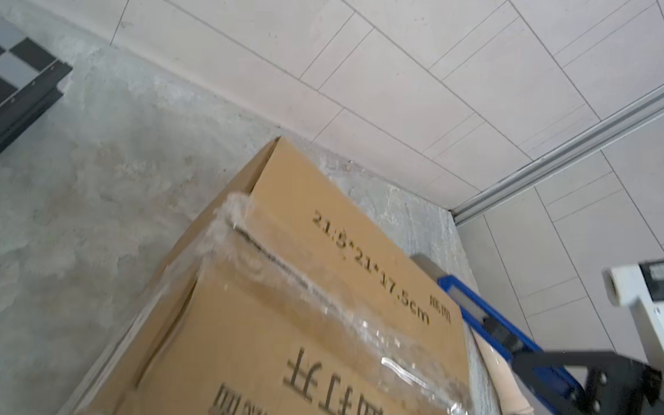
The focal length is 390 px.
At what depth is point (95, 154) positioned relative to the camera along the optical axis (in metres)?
0.38

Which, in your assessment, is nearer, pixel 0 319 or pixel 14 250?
pixel 0 319

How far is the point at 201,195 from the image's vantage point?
0.44m

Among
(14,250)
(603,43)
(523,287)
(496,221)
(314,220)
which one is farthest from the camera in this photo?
(496,221)

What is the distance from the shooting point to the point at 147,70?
0.47 metres

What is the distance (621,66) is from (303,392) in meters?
0.76

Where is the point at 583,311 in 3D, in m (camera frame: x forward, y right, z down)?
(0.760, 0.475, 0.185)

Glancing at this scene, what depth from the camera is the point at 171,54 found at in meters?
0.51

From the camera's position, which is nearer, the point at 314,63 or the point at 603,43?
the point at 314,63

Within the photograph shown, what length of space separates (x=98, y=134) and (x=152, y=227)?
108 millimetres

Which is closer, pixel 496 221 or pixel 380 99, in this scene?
pixel 380 99

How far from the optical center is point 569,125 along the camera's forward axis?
2.594ft

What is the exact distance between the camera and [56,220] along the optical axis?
322 millimetres

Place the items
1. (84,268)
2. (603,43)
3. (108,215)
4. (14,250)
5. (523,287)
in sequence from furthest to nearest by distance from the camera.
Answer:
(523,287)
(603,43)
(108,215)
(84,268)
(14,250)

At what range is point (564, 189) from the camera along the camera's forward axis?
834 millimetres

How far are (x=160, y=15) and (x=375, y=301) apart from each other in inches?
16.51

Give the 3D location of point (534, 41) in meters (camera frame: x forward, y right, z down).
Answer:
(0.606, 0.302, -0.232)

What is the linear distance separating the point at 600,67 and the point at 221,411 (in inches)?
30.08

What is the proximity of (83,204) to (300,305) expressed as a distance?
0.836 feet

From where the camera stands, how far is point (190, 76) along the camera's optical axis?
1.765 ft

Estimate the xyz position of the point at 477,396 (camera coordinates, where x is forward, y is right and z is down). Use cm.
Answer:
(64.5, 23.6, 29.0)

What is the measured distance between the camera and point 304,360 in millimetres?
202

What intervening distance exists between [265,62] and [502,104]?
0.43 m
